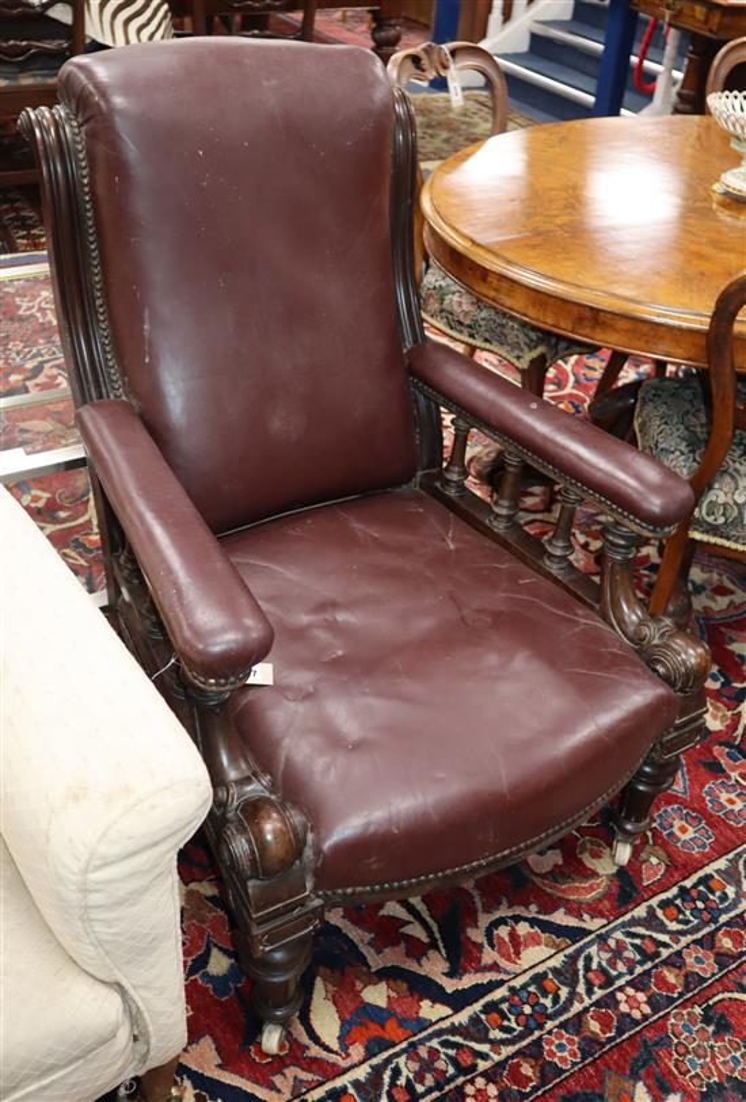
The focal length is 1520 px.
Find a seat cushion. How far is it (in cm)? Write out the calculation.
Location: (432, 689)
Edges: (224, 542), (602, 794)
Apparent size = √((602 - 224)² + (794 - 542)²) = 454 px
Physical size ≈ 60.4 cm
Depth = focal length · physical size / apparent size = 1520 · 60.4 / 454 = 202.2 cm
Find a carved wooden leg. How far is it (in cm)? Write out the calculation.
Location: (258, 868)
Edges: (220, 694), (280, 1047)
Apparent size = √((280 - 220)² + (1047 - 694)²) = 358 px
Physical size ≈ 44.0 cm
Depth = focal length · physical size / apparent size = 1520 · 44.0 / 358 = 186.8 cm
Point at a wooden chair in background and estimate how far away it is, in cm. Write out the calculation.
Location: (434, 278)
Edges: (434, 42), (532, 392)
Apparent size = √((532 - 434)² + (392 - 42)²) = 363 px
Physical size ≈ 71.3 cm
Depth = focal length · physical size / apparent size = 1520 · 71.3 / 363 = 298.6 cm
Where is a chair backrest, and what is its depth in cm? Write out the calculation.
Location: (251, 266)
Edges: (198, 42), (300, 506)
Apparent size = √((300 - 198)² + (506 - 42)²) = 475 px
Physical size ≈ 67.5 cm
Depth = focal length · physical size / apparent size = 1520 · 67.5 / 475 = 216.0 cm
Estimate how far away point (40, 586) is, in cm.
183.2
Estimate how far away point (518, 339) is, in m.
2.888
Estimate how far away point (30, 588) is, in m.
1.826
